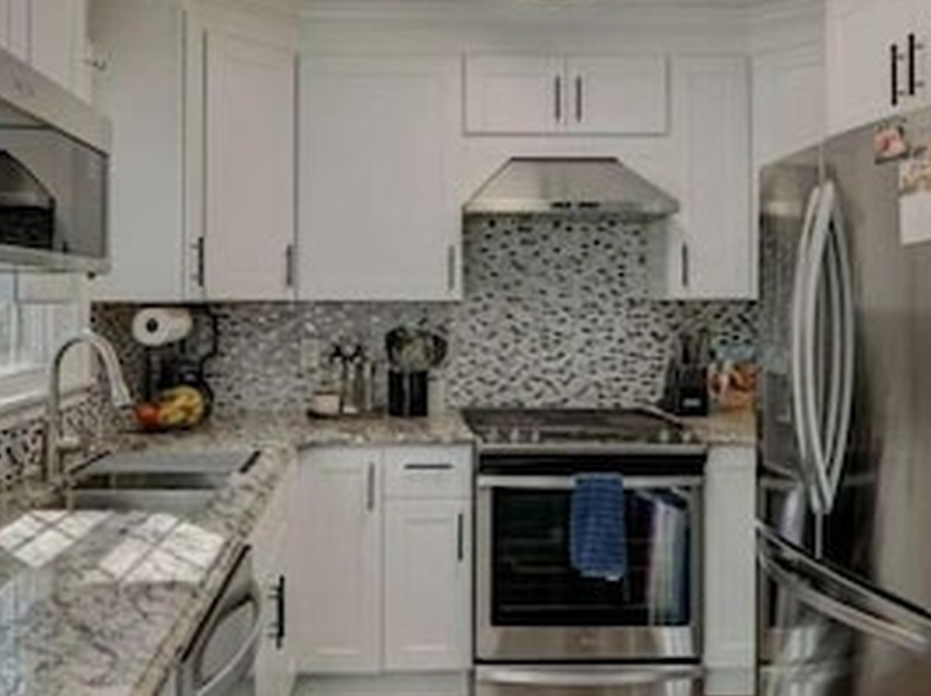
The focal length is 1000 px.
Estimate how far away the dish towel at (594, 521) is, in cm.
319.8
